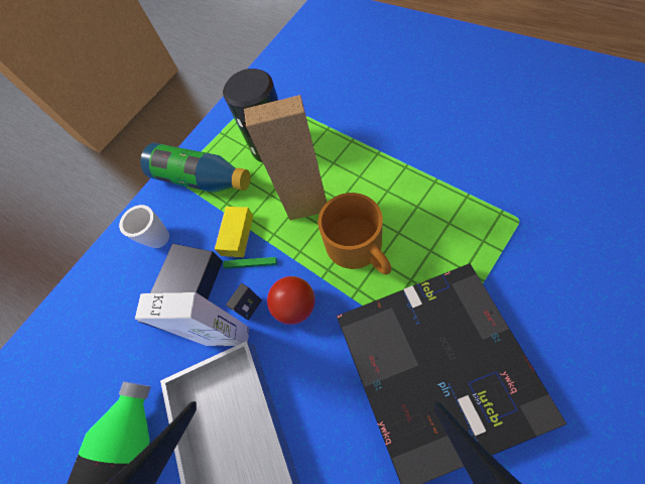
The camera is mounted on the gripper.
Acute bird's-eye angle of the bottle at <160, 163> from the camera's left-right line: 18°
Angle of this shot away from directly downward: 26°
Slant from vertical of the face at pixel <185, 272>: 90°
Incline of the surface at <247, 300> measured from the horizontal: 90°
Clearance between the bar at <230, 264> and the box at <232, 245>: 0.4 cm
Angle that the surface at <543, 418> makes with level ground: 0°
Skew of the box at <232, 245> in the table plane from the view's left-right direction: 83°
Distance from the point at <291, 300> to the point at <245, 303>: 6.2 cm
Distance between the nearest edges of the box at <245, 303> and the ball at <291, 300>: 1.7 cm
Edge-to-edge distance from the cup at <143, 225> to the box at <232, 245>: 8.3 cm
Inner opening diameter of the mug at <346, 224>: 6.7 cm
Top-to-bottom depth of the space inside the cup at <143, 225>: 4.6 cm
